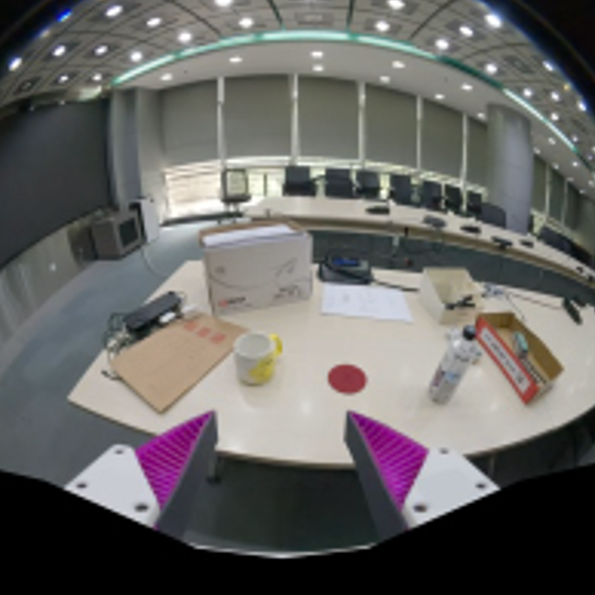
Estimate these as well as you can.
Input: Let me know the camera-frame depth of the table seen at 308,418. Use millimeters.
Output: roughly 493 mm
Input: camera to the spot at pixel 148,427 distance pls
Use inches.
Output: roughly 17 in
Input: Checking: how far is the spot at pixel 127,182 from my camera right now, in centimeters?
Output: roughly 365 cm
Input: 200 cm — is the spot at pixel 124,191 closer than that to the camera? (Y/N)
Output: N
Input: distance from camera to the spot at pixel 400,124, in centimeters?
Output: roughly 445 cm
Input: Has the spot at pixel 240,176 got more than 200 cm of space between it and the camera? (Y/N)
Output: Y
